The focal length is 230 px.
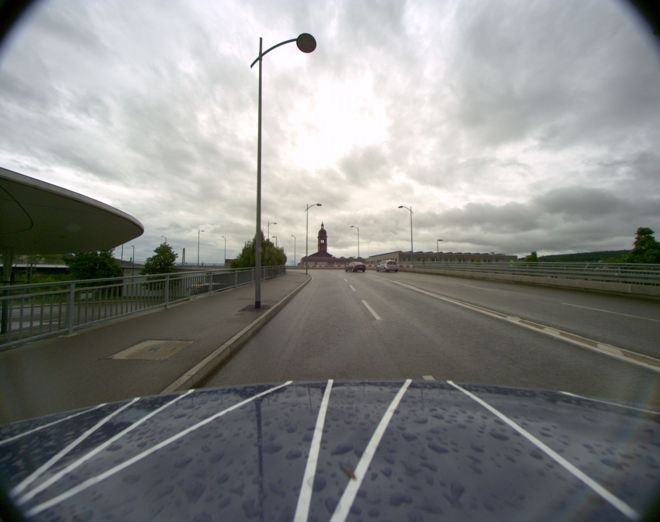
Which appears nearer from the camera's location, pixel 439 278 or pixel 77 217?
pixel 77 217

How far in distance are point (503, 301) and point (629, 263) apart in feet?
25.1

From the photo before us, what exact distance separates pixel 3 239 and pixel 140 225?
25.9 ft

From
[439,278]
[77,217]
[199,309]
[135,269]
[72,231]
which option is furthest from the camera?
[135,269]

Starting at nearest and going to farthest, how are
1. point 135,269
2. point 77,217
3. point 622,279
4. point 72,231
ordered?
point 622,279 → point 77,217 → point 72,231 → point 135,269

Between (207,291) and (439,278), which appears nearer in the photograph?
(207,291)

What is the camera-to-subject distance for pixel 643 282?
8364mm

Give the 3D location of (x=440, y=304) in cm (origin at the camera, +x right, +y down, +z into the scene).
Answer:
(390, 147, 830)

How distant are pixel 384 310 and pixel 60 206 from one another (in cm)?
1289

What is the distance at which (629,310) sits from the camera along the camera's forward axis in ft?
23.9

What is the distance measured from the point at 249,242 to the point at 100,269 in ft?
137

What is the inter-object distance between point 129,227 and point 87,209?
398 cm

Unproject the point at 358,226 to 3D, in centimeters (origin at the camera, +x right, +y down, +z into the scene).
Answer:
(552, -742, 4666)

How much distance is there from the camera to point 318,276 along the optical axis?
26.8m

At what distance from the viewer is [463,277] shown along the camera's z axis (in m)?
19.1

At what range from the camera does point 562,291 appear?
1110 centimetres

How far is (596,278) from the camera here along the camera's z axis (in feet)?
32.2

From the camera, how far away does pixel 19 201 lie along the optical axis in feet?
26.5

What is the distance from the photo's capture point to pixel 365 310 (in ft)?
25.5

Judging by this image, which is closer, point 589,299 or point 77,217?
point 589,299

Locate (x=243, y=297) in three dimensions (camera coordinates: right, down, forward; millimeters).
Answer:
(-3722, 1419, 9784)

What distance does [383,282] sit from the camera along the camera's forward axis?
54.7 feet

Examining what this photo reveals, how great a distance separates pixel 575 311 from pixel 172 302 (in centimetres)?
1238
